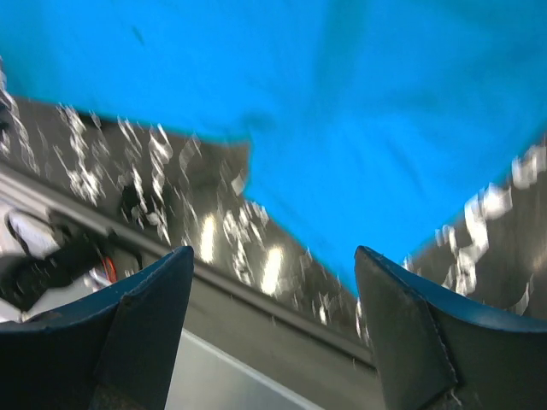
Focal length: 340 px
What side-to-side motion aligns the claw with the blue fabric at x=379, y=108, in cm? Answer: Right by 8.1cm.
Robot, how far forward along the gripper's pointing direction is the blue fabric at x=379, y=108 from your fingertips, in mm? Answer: 144mm.
